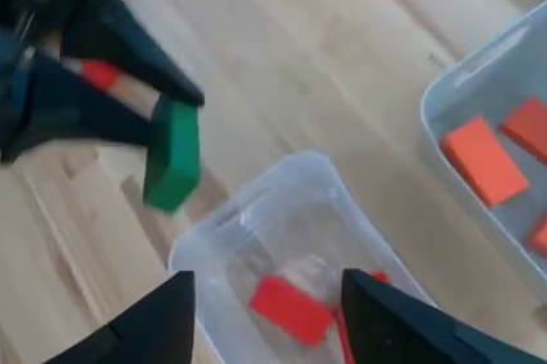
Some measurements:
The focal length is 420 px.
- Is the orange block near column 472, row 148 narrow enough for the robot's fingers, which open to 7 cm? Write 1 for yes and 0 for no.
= 1
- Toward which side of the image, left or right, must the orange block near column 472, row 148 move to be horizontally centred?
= left
